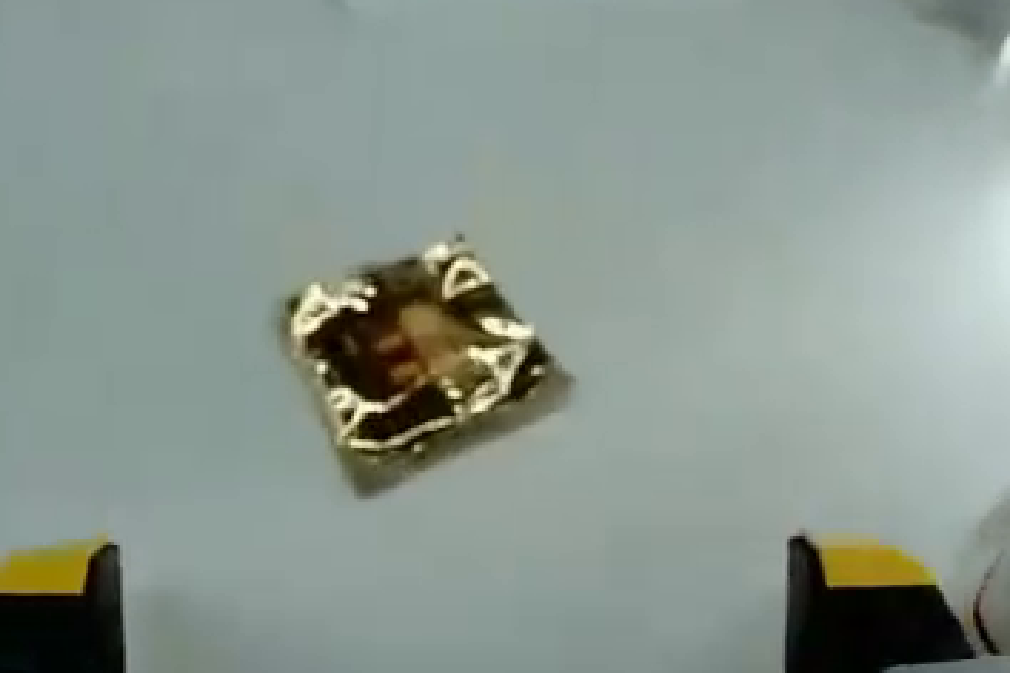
Planning a pinch grasp: is the crinkled gold foil packet narrower than the 0.1 m finger gap?
=> Yes.
What is the depth value of the crinkled gold foil packet? Tell me briefly.
=> Around 0.166 m.
